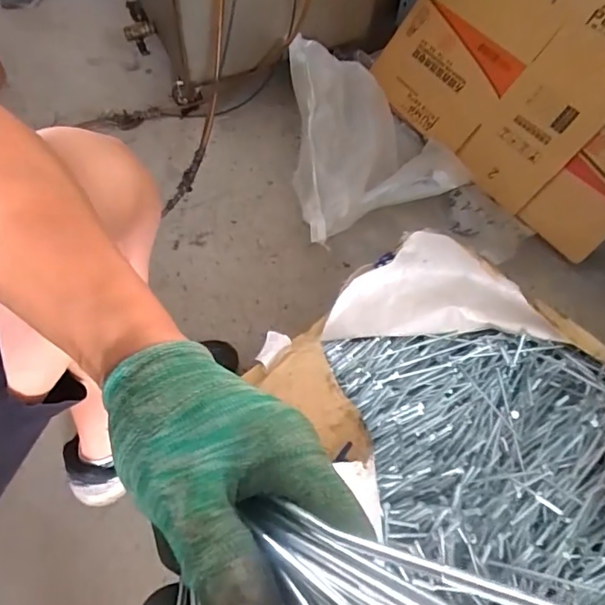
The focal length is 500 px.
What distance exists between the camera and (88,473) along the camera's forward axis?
0.632m

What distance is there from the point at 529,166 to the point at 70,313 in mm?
924

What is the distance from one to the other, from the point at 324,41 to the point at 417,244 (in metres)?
0.641

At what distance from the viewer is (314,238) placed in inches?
33.52

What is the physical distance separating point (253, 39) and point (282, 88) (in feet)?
0.450

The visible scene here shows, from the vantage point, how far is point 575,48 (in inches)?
34.19

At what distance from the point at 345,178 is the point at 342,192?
3.7 centimetres

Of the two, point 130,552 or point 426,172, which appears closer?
point 130,552

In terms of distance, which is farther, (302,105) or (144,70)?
(144,70)

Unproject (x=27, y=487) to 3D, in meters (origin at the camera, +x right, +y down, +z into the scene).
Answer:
(-0.410, 0.272, 0.729)

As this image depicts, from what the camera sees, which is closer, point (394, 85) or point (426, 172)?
point (426, 172)

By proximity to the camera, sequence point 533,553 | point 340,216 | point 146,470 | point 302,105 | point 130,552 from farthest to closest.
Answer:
point 302,105 → point 340,216 → point 130,552 → point 533,553 → point 146,470

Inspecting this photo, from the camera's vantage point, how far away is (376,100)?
40.24 inches

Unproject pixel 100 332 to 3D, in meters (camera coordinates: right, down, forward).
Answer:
(-0.103, 0.015, 0.245)

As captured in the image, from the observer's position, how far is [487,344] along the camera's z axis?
70.3 centimetres

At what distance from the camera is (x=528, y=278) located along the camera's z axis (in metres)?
0.902

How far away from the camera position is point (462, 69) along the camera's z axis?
3.312ft

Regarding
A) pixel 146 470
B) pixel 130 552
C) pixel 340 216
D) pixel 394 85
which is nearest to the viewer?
pixel 146 470

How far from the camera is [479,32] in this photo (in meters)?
0.994

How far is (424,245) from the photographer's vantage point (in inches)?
26.21

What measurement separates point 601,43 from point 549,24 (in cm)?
10.2

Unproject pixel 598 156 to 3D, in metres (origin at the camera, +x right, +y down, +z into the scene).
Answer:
(0.503, -0.255, 0.878)

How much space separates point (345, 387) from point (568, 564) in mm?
302
